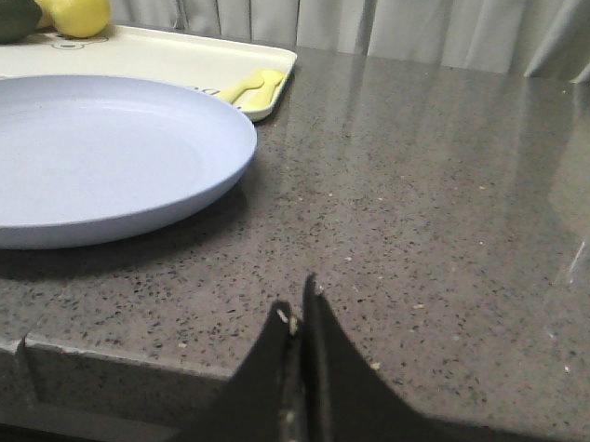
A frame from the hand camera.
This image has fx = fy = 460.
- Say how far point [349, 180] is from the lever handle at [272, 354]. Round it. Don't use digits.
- Not found.
- i need the depth for point [29, 350]
Round it. Don't use digits.
- Eighteen centimetres.
